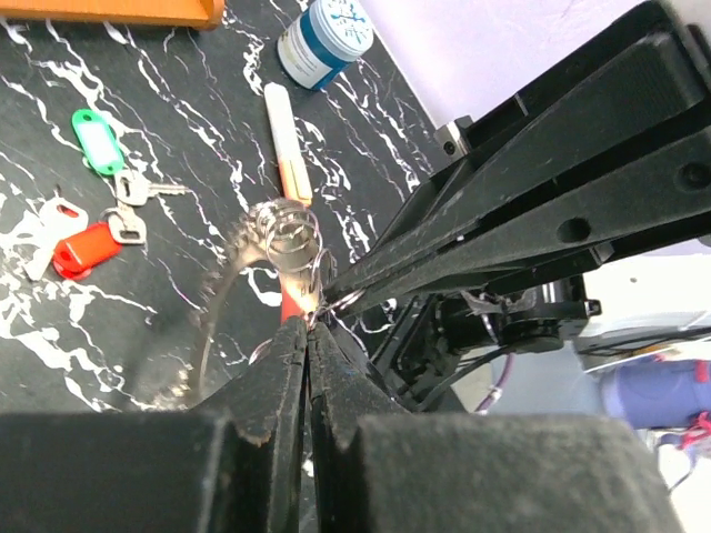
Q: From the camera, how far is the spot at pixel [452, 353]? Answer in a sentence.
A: Looking through the camera, the spot at pixel [452, 353] is about 19.9 in away.
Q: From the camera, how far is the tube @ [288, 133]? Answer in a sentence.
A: Looking through the camera, the tube @ [288, 133] is about 16.7 in away.
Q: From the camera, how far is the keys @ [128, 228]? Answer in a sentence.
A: Looking through the camera, the keys @ [128, 228] is about 12.0 in away.
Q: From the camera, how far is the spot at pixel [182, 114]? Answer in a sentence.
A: Looking through the camera, the spot at pixel [182, 114] is about 14.4 in away.
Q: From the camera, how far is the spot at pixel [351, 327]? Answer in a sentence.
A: Looking through the camera, the spot at pixel [351, 327] is about 16.9 in away.
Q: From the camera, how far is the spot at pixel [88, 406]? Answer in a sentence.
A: Looking through the camera, the spot at pixel [88, 406] is about 10.2 in away.
